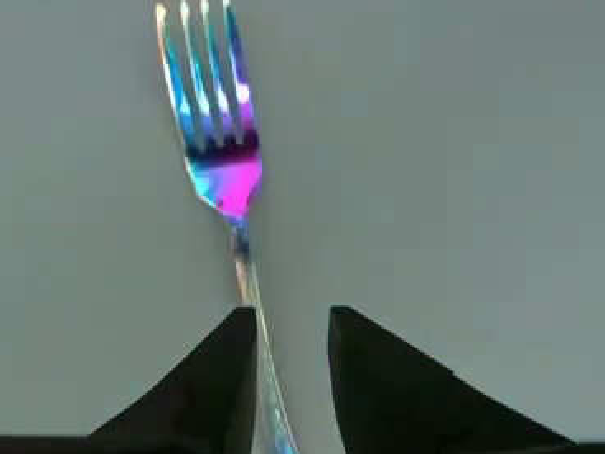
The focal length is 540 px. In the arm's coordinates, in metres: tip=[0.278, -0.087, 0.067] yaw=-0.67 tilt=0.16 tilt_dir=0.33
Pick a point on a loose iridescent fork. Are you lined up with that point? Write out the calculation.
Loose iridescent fork: at (211, 98)
Going straight down, the gripper lands at: (251, 245)
Gap right in the picture ≈ -0.013 m
Gap up in the picture ≈ 0.048 m
Picture right, in the arm's axes = (cos(yaw), sin(yaw)) = (cos(-0.67), sin(-0.67)) = (0.784, -0.621)
Picture up, in the arm's axes = (-sin(yaw), cos(yaw)) = (0.621, 0.784)
Move = gap right · picture right + gap up · picture up = -0.013 · (0.784, -0.621) + 0.048 · (0.621, 0.784) = (0.020, 0.046) m
Goal = tip + move = (0.278, -0.087) + (0.020, 0.046) = (0.298, -0.041) m
Distance to move = √(0.020² + 0.046²) = 0.050 m
Lined up (within 0.02 m)? 0.050 ≥ 0.02, so no
